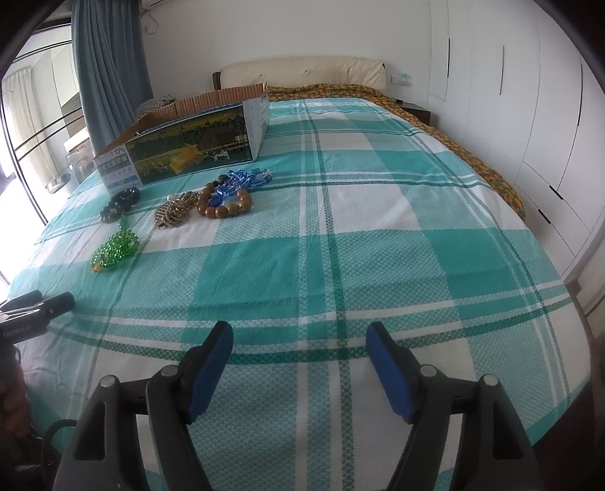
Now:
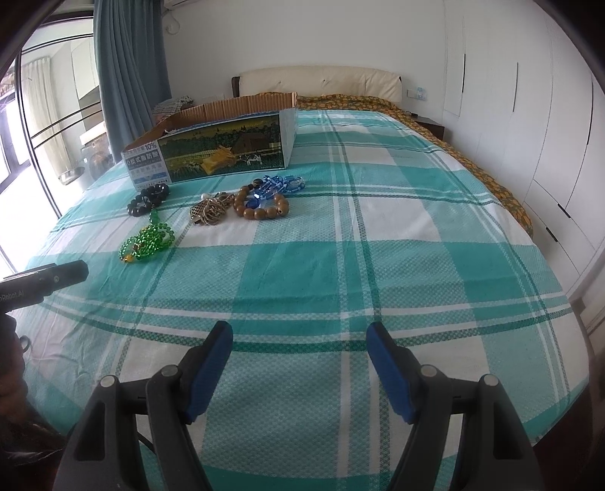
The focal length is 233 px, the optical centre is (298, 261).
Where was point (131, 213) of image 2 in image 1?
[103, 221]
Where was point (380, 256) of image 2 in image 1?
[348, 250]
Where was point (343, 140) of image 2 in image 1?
[318, 127]
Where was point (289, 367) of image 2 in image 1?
[242, 380]
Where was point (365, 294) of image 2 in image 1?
[327, 295]
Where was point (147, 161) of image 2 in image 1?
[118, 166]
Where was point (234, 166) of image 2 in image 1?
[202, 163]
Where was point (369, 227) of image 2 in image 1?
[337, 218]
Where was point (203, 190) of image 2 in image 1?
[171, 190]
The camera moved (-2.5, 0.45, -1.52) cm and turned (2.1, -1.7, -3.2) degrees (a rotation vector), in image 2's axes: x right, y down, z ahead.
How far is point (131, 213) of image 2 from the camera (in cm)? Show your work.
Same point in image 1: (103, 221)
Lens distortion: too large to triangulate
Depth by eye ≈ 26.4 cm
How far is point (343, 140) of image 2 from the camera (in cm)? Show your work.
Same point in image 1: (318, 127)
Lens distortion: too large to triangulate
Depth by eye ≈ 39.0 cm
